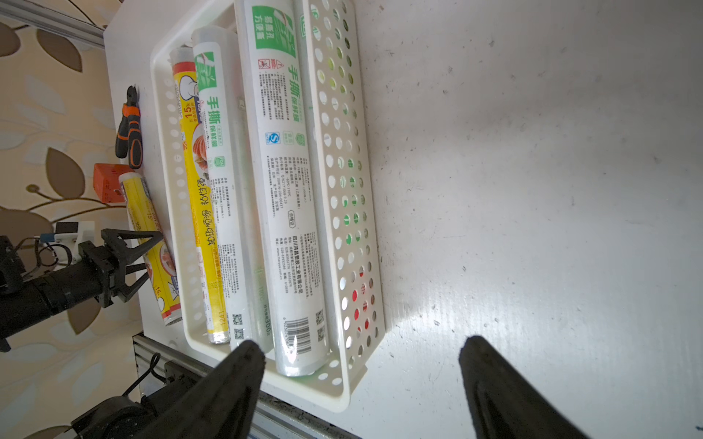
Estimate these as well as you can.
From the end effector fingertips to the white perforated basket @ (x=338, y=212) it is 11cm.
